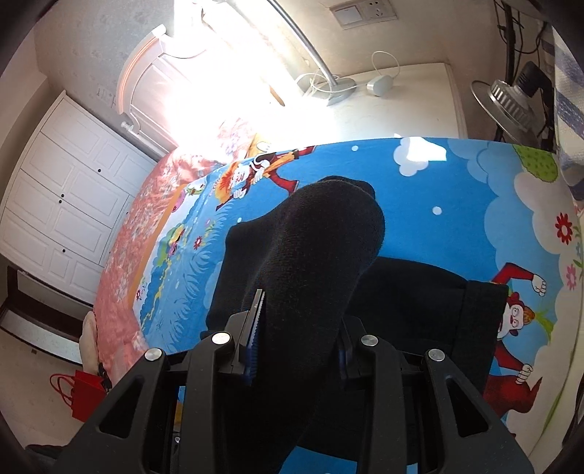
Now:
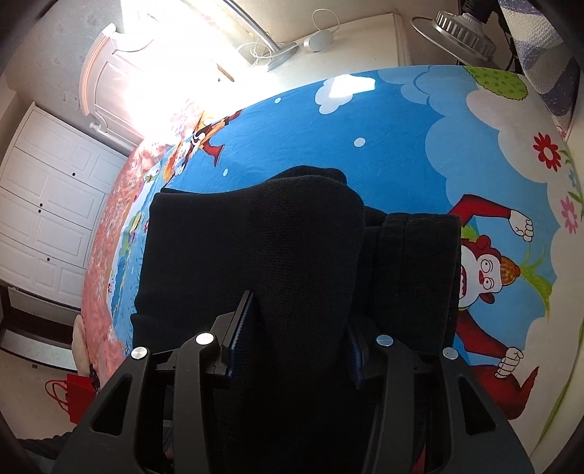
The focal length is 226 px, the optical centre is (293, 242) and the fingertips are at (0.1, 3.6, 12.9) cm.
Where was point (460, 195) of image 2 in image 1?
[504, 263]
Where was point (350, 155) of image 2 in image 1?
[429, 221]
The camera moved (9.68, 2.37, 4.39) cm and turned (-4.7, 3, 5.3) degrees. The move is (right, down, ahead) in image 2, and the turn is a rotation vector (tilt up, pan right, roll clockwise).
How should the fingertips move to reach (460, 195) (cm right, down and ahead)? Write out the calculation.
Same point in image 1: (504, 263)
Lens distortion: too large to triangulate
Depth ≈ 13.5 cm
Right of the camera ≈ 12.8 cm
Down from the camera ≈ -3.6 cm
Offset = (right, down, depth) - fingertips = (12.8, -3.6, 13.5) - (0.1, 3.6, 12.9) = (12.7, -7.2, 0.6) cm
Would closing now pinch that exact spot? no
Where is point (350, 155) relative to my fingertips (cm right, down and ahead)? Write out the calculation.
Same point in image 1: (429, 221)
Lens distortion: too large to triangulate
Depth ≈ 20.4 cm
Right of the camera ≈ 5.5 cm
Down from the camera ≈ -8.6 cm
Offset = (right, down, depth) - fingertips = (5.5, -8.6, 20.4) - (0.1, 3.6, 12.9) = (5.4, -12.2, 7.5) cm
Would closing now pinch that exact spot? no
